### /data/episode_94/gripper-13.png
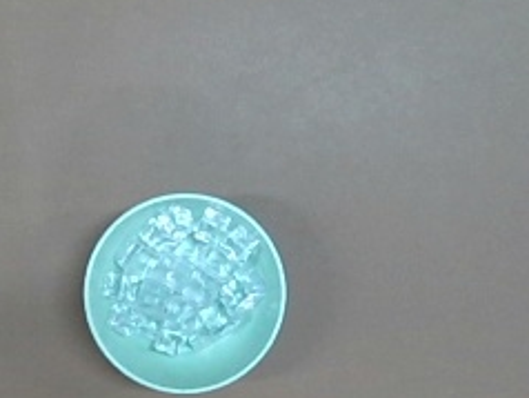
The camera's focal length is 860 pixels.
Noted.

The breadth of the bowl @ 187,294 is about 5.4 in.
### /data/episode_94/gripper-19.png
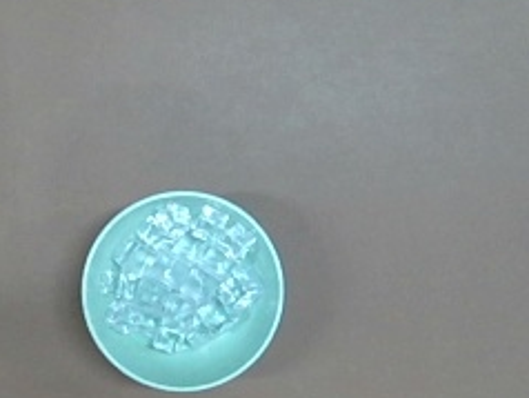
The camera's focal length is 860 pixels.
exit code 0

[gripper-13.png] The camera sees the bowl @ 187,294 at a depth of 23.7 in.
